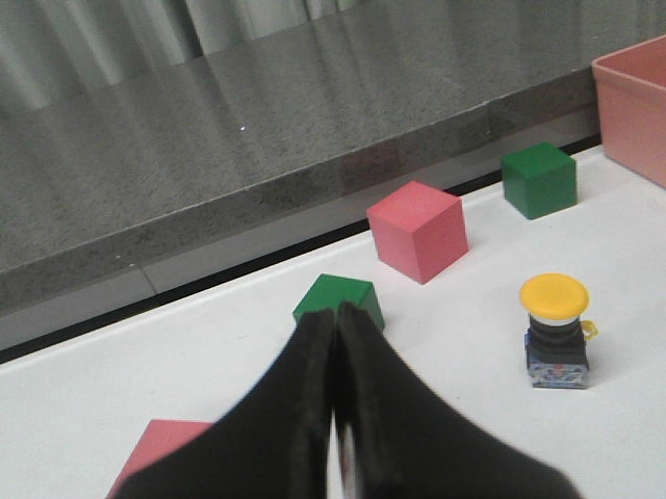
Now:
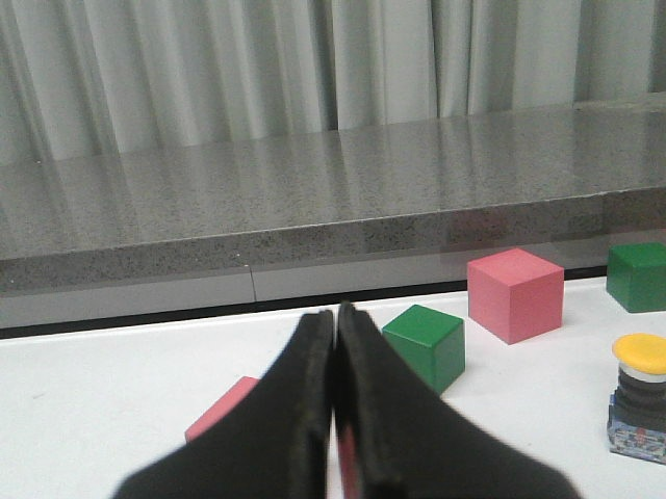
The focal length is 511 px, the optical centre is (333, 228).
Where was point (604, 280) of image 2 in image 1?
[500, 186]
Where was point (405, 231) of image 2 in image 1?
[296, 187]
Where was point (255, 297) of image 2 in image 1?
[155, 290]
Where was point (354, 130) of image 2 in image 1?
[222, 53]
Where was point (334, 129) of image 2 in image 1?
[199, 55]
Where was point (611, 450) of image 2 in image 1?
[534, 385]
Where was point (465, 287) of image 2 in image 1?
[370, 229]
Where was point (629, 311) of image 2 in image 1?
[528, 218]
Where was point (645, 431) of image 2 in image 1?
[562, 366]
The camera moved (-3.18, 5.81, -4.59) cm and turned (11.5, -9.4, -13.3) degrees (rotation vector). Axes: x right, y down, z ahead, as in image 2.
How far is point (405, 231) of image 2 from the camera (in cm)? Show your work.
Same point in image 1: (296, 187)
Lens distortion: small
With the camera's turn undone = (296, 187) rotated by (-11.5, 9.4, 13.3) degrees = (378, 292)
Shift in y = 292 - 231 = 61 px
Pixels from centre = 292 - 228 = 64 px
Depth = (focal length * move down - pixels from centre * move ahead) / shift = (511 * 5.81 - 64 * (-4.59)) / 61 = (2968.91 - (-293.76)) / 61 = 3262.67 / 61 = 53.5 cm
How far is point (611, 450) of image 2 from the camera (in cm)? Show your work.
Same point in image 1: (534, 385)
Lens distortion: small
With the camera's turn undone = (534, 385) rotated by (-11.5, 9.4, 13.3) degrees = (601, 588)
Shift in y = 588 - 450 = 138 px
Pixels from centre = 588 - 228 = 360 px
Depth = (focal length * move down - pixels from centre * move ahead) / shift = (511 * 5.81 - 360 * (-4.59)) / 138 = (2968.91 - (-1652.4)) / 138 = 4621.31 / 138 = 33.5 cm
